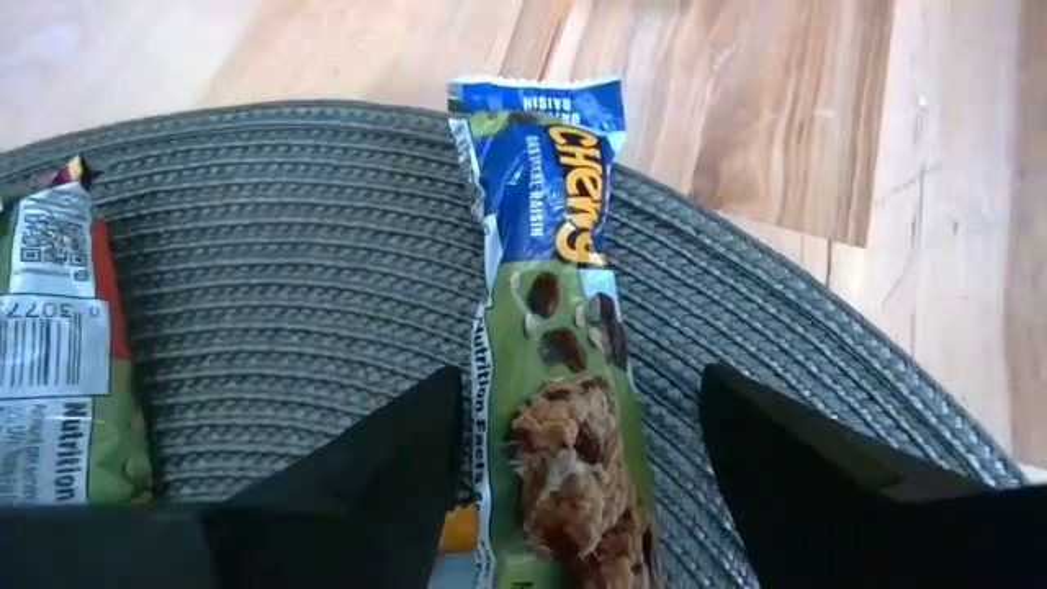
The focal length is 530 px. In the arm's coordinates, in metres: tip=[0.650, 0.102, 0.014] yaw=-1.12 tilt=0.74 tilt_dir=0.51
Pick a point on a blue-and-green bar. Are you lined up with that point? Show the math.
Blue-and-green bar: pixel (557, 311)
Where the gripper would land if lowered straight down: (582, 385)
Offset right in the picture ≈ -0.005 m
Offset up in the picture ≈ 0.010 m
Picture right, in the arm's axes = (cos(yaw), sin(yaw)) = (cos(-1.12), sin(-1.12)) = (0.436, -0.900)
Picture up, in the arm's axes = (-sin(yaw), cos(yaw)) = (0.900, 0.436)
Move = offset right × picture right + offset up × picture up = -0.005 × (0.436, -0.900) + 0.010 × (0.900, 0.436) = (0.007, 0.009) m
Target = tip + move = (0.650, 0.102) + (0.007, 0.009) = (0.657, 0.111) m
Length of the move = √(0.007² + 0.009²) = 0.011 m
Lined up (within 0.02 m)? 0.011 < 0.02, so yes
